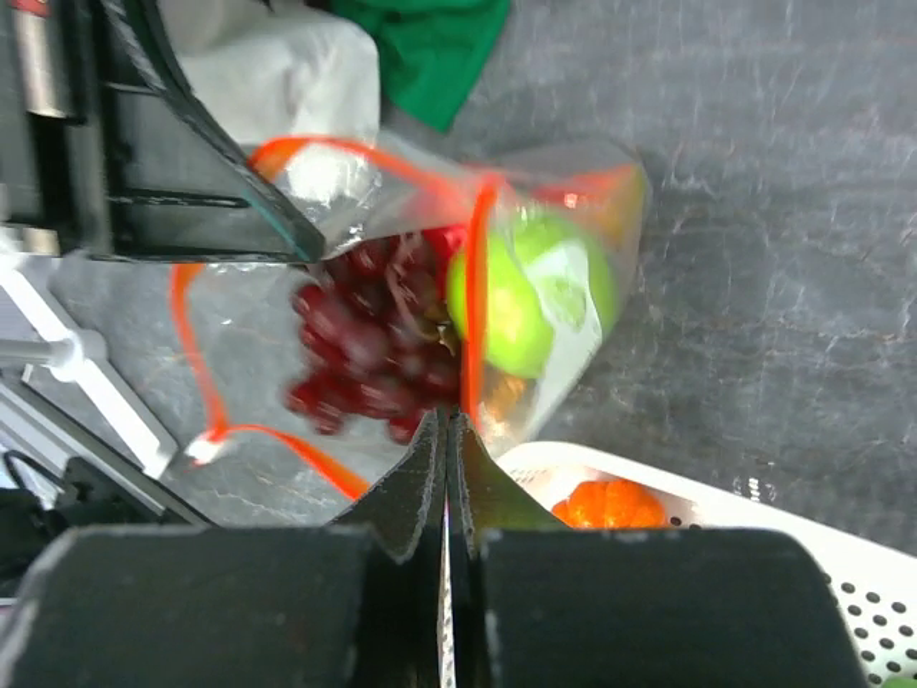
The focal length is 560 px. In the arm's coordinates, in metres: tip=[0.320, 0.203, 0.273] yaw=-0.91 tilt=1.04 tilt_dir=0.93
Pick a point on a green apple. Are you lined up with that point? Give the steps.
Green apple: at (520, 333)
Spot straight below the gripper: (611, 413)
Offset right in the picture ≈ -0.017 m
Offset up in the picture ≈ 0.040 m
Picture right, in the arm's axes = (cos(yaw), sin(yaw)) = (cos(-0.91), sin(-0.91)) = (0.614, -0.790)
Picture up, in the arm's axes = (-sin(yaw), cos(yaw)) = (0.790, 0.614)
Move = offset right * picture right + offset up * picture up = -0.017 * (0.614, -0.790) + 0.040 * (0.790, 0.614) = (0.021, 0.038) m
Target = tip + move = (0.320, 0.203) + (0.021, 0.038) = (0.341, 0.241) m
Distance to move = sqrt(0.021^2 + 0.038^2) = 0.043 m
Lined up (within 0.02 m)? 0.043 >= 0.02, so no
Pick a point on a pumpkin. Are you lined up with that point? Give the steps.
Pumpkin: at (616, 502)
Spot straight below the gripper: (611, 413)
Offset right in the picture ≈ 0.009 m
Offset up in the picture ≈ -0.050 m
Picture right, in the arm's axes = (cos(yaw), sin(yaw)) = (cos(-0.91), sin(-0.91)) = (0.614, -0.790)
Picture up, in the arm's axes = (-sin(yaw), cos(yaw)) = (0.790, 0.614)
Move = offset right * picture right + offset up * picture up = 0.009 * (0.614, -0.790) + (-0.050) * (0.790, 0.614) = (-0.034, -0.038) m
Target = tip + move = (0.320, 0.203) + (-0.034, -0.038) = (0.286, 0.165) m
Distance to move = sqrt((-0.034)^2 + (-0.038)^2) = 0.051 m
Lined up (within 0.02 m)? 0.051 >= 0.02, so no
